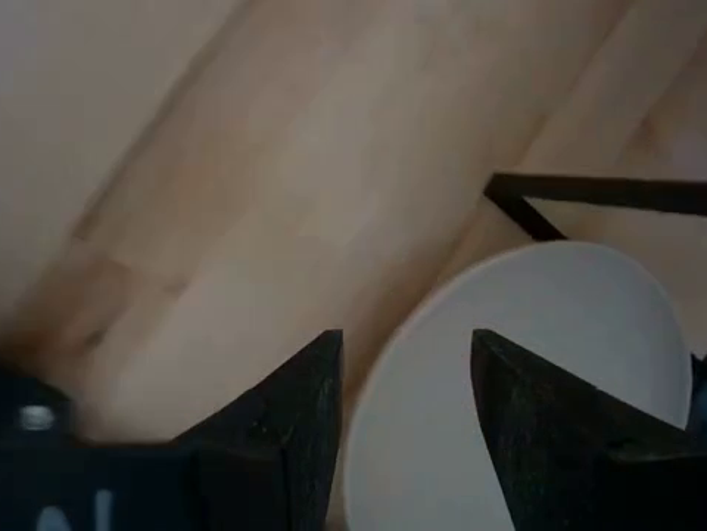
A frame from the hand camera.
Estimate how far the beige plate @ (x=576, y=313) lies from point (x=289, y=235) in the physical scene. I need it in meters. 0.158 meters
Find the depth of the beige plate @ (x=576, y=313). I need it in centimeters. 25.1 centimeters
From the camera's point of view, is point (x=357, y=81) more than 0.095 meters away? Yes
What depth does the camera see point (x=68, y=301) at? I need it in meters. 0.188 meters
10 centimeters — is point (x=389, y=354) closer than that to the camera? No
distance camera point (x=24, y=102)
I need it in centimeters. 17.1 centimeters
